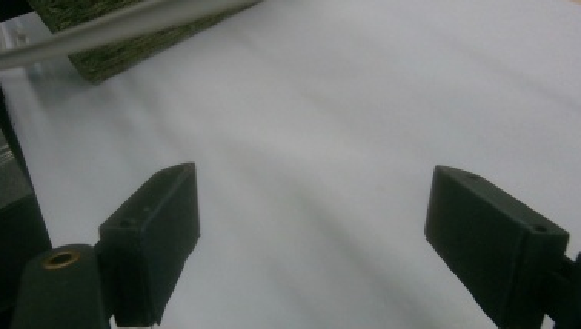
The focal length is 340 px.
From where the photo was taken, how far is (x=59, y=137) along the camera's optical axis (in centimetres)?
27.4

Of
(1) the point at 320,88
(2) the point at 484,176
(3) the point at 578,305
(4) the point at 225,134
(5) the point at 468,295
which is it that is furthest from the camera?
(1) the point at 320,88

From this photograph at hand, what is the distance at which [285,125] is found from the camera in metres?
0.265

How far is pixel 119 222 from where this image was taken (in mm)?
67

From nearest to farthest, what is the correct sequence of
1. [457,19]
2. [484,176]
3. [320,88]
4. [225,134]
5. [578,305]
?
[578,305] → [484,176] → [225,134] → [320,88] → [457,19]

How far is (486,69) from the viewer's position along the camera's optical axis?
0.288 m

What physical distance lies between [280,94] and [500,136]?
171mm

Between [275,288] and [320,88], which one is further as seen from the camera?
[320,88]

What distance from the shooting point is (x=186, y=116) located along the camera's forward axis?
0.279 metres

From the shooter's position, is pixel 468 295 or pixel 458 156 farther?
pixel 458 156

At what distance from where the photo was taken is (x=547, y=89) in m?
0.270

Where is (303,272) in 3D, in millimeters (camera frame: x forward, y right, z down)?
(196, 7, 63)

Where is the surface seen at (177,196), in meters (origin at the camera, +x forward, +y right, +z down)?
(0.083, -0.028, 0.008)

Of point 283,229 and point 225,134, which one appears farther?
point 225,134

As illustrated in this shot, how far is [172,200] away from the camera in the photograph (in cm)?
8.0

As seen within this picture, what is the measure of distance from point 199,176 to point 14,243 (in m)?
0.251

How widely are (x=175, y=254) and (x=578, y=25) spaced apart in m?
0.409

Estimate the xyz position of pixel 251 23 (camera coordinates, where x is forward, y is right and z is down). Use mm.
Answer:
(354, -42, -151)

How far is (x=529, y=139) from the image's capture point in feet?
0.792

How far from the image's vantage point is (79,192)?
240mm

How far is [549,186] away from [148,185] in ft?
0.799

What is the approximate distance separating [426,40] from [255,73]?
0.541 ft
